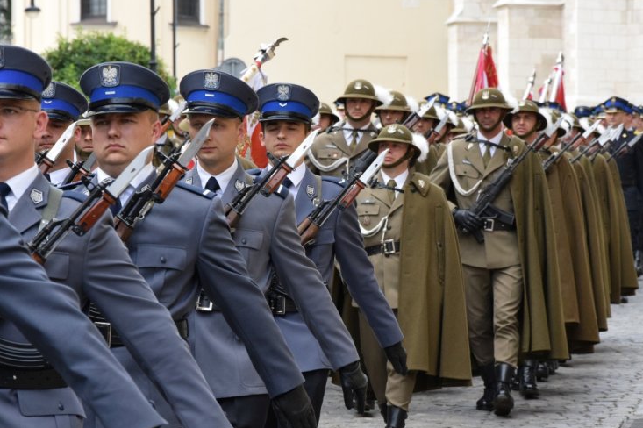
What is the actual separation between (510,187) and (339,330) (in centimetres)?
689

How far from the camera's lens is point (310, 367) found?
35.2 feet

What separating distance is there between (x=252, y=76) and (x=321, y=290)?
818 centimetres

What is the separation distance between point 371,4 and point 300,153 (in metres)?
62.3

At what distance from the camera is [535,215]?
17449 mm

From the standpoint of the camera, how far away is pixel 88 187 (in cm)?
821

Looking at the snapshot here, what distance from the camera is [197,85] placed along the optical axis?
10065mm

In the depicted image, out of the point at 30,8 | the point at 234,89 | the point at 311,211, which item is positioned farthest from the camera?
the point at 30,8

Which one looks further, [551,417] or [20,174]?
[551,417]

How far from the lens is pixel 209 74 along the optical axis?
392 inches

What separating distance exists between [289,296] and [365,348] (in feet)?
15.4

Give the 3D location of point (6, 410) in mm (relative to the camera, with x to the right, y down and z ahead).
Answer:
(-767, 478, 6510)

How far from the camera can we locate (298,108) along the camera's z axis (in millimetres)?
12236

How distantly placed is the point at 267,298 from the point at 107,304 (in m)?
3.65

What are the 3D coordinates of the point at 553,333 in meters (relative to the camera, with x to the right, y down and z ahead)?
(1.52, 0.78, 17.50)

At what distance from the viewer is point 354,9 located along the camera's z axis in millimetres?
72172

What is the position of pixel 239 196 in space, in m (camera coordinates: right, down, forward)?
(-0.30, -0.07, 9.89)

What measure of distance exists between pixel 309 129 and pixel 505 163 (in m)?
4.91

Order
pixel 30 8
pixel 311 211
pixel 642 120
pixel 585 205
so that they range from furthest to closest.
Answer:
pixel 30 8
pixel 642 120
pixel 585 205
pixel 311 211

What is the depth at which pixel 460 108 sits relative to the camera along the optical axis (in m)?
31.1

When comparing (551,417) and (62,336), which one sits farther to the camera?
(551,417)

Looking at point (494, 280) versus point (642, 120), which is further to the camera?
point (642, 120)

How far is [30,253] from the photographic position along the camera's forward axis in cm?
626
